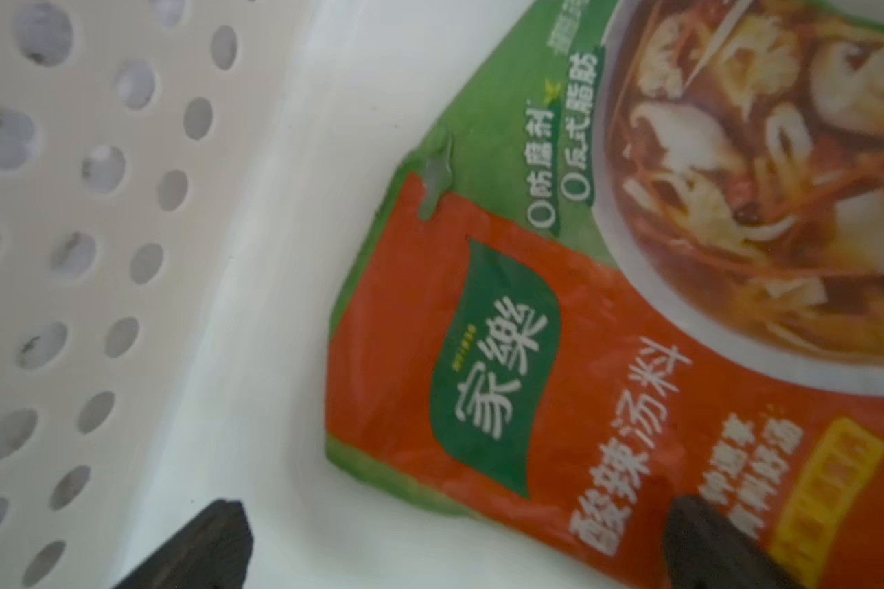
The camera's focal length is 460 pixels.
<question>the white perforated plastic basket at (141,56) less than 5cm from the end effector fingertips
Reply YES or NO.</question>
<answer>NO</answer>
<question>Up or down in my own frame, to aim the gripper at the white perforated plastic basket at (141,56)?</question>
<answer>up</answer>
